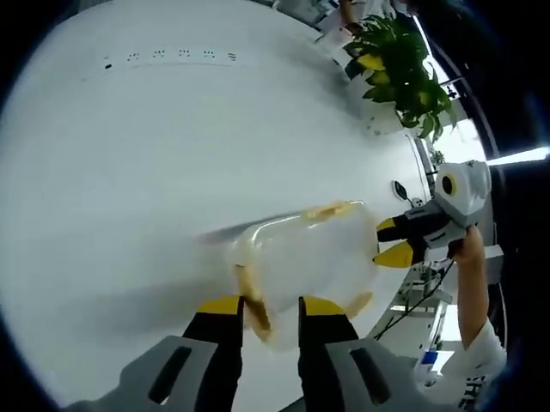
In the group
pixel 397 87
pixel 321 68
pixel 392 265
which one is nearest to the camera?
pixel 392 265

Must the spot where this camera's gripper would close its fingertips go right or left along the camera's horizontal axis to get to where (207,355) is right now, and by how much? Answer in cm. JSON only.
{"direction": "left", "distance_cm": 2.0}

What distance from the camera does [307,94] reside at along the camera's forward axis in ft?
1.005

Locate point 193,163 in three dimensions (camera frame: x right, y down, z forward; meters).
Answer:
(-0.081, -0.051, 0.172)

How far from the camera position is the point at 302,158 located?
0.258 m

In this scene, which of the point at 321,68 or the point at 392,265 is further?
the point at 321,68

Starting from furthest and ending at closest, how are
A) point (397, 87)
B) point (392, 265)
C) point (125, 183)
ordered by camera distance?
point (397, 87) → point (392, 265) → point (125, 183)

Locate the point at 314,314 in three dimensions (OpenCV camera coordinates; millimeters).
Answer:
(24, 58, 90)

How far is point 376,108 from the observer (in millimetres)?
354

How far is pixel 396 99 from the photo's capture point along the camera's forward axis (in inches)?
11.89

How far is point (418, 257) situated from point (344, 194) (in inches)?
6.95

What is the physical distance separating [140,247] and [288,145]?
224 mm

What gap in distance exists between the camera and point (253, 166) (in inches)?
8.28

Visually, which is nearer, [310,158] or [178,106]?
[178,106]

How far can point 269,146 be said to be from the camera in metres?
0.229

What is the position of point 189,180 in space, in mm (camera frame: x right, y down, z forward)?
(-82, -32, 167)

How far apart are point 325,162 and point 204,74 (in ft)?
0.784

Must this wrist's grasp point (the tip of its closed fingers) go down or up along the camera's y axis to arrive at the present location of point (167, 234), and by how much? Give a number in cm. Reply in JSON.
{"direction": "up", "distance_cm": 3.0}

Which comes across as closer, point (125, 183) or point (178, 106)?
point (125, 183)

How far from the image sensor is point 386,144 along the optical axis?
52.3cm

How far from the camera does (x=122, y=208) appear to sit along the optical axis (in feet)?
0.414

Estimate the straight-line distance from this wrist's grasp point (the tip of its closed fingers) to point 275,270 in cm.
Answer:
7.2

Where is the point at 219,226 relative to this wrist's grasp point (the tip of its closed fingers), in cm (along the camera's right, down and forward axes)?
(-5.0, -3.7, 5.3)

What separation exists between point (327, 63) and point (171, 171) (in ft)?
1.979

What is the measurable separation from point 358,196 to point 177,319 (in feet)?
1.158

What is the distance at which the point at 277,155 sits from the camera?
0.232m

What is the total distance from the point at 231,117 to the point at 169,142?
0.087 meters
